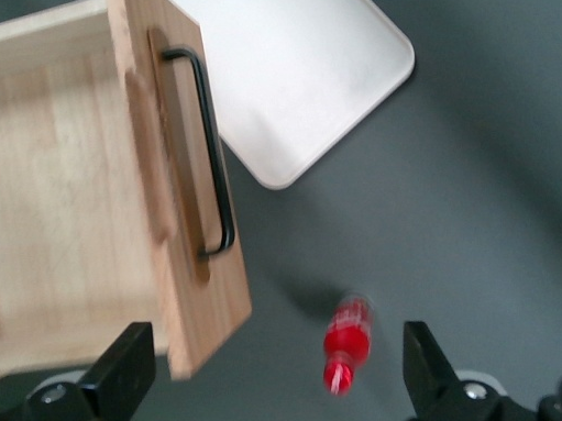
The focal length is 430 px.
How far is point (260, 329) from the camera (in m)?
0.609
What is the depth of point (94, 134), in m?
0.416
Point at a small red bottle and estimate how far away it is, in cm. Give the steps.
Position in the image: (346, 342)
Edges: (323, 346), (370, 346)
Size in the image = 370 - 323 = 47 px
Physical size ≈ 5.3 cm
Depth = focal length · physical size / size in the image = 430 · 5.3 / 47 = 48.5 cm
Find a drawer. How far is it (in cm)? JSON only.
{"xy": [44, 217], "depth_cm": 42.8}
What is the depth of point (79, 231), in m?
0.420
